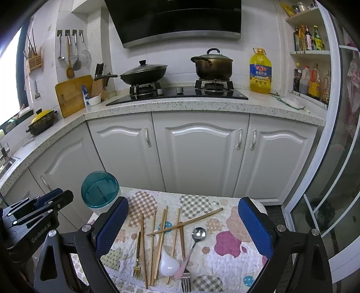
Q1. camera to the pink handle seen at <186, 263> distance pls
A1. approx. 271 mm

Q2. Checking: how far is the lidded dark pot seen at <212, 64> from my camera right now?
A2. approx. 593 mm

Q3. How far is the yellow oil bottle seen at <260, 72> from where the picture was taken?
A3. approx. 698 mm

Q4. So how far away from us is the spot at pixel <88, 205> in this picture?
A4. approx. 299 mm

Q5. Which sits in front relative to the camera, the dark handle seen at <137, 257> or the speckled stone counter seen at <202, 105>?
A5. the dark handle

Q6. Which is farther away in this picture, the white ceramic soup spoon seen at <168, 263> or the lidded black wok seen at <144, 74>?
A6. the lidded black wok

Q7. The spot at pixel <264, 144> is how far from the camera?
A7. approx. 600 mm

